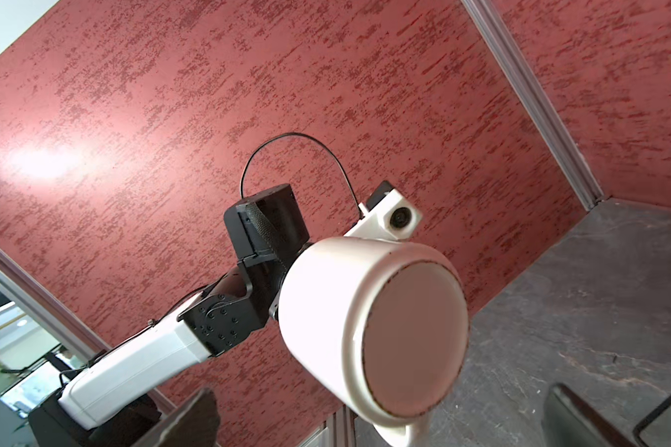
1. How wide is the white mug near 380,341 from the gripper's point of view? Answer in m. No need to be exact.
Approximately 0.10 m.
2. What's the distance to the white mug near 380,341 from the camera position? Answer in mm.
Approximately 146 mm.
